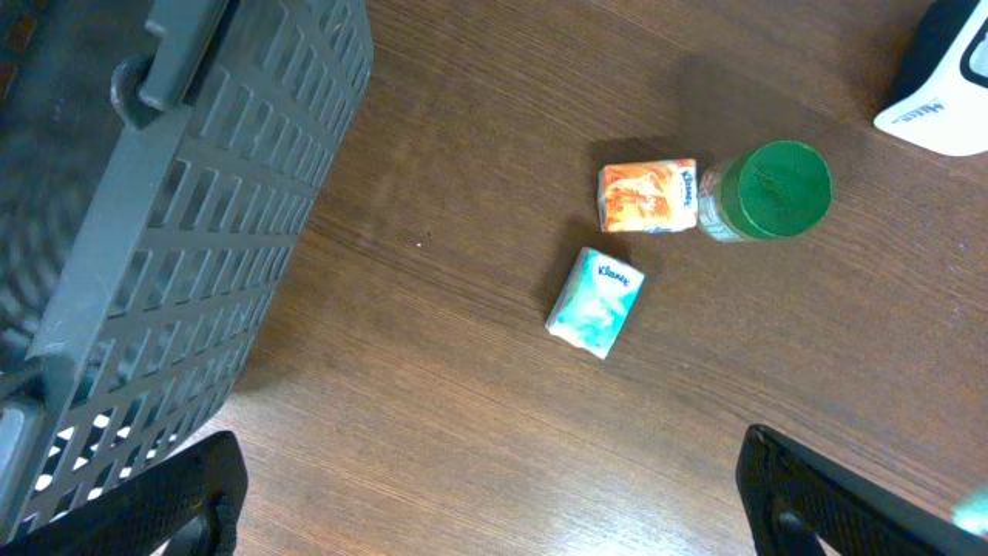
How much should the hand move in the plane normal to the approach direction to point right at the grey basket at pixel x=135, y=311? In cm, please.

14.2 cm left, 2.6 cm down

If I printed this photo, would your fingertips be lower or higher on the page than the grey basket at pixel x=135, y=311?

Lower

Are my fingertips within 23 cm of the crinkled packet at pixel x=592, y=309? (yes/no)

No

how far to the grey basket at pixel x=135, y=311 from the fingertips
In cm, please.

17.6 cm

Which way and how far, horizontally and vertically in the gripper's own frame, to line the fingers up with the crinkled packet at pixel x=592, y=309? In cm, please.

7.5 cm right, 12.2 cm down

